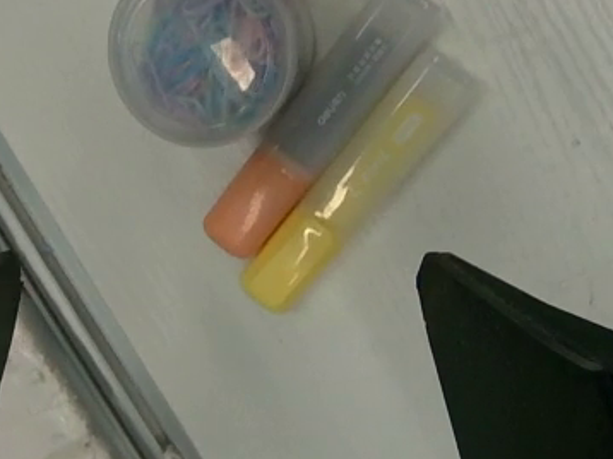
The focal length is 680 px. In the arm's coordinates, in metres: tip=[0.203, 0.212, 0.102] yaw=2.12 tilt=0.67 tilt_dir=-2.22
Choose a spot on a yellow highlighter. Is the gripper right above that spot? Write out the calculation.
Yellow highlighter: at (432, 96)
Going straight down, the gripper lands at: (299, 168)
Offset right in the image ≈ 0.046 m
Offset up in the image ≈ 0.027 m
Image right, in the arm's axes = (cos(yaw), sin(yaw)) = (cos(2.12), sin(2.12)) = (-0.522, 0.853)
Image up, in the arm's axes = (-sin(yaw), cos(yaw)) = (-0.853, -0.522)
Move = offset right · image right + offset up · image up = 0.046 · (-0.522, 0.853) + 0.027 · (-0.853, -0.522) = (-0.047, 0.025) m
Goal = tip + move = (0.203, 0.212) + (-0.047, 0.025) = (0.156, 0.237) m
Length of the move = √((-0.047)² + 0.025²) = 0.053 m
Lined up (within 0.02 m)? 0.053 ≥ 0.02, so no
